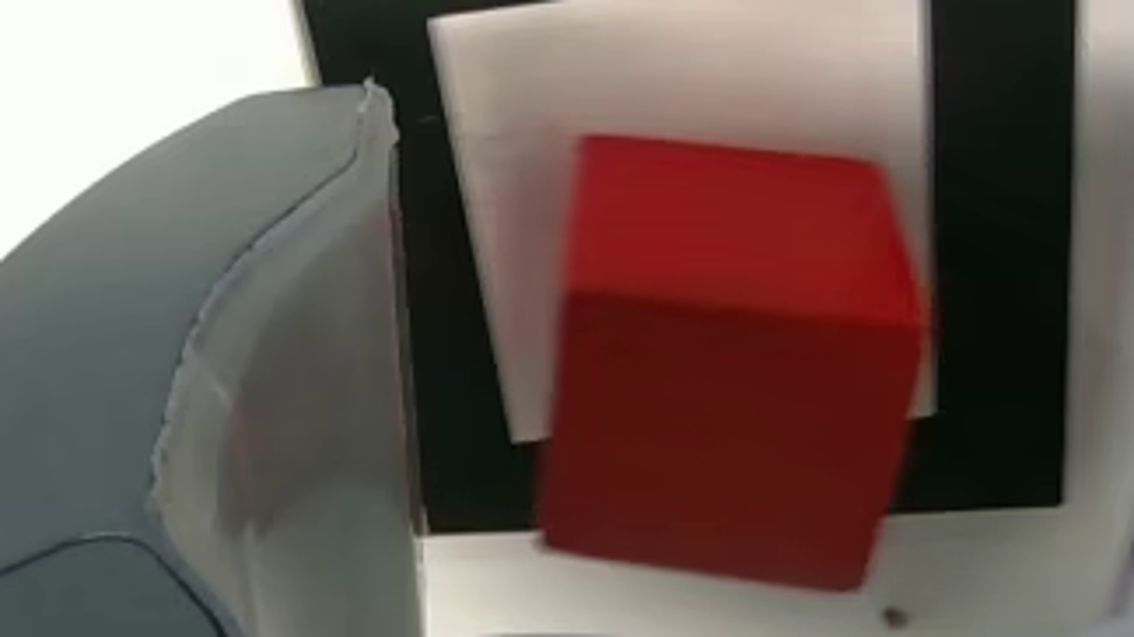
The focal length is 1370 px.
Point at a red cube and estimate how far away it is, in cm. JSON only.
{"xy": [740, 344], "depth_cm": 15.2}
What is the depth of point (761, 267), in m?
0.16
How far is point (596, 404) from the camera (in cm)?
15.9
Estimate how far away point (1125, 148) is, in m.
0.17
